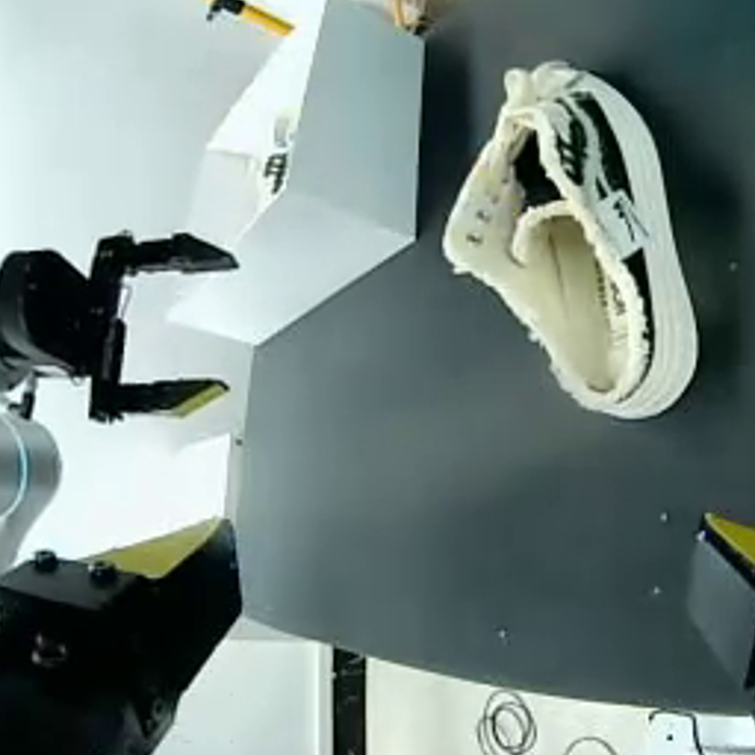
If I drag the shoebox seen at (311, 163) straight toward the shoe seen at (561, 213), which way does it move in the image, right or left?
Right.
Viewing this photo the right way up, on which side of the shoe does the shoebox appear: right or left?
Left.
To focus on the shoe instead of the shoebox, should a photographer set the lens farther or nearer?
Nearer.
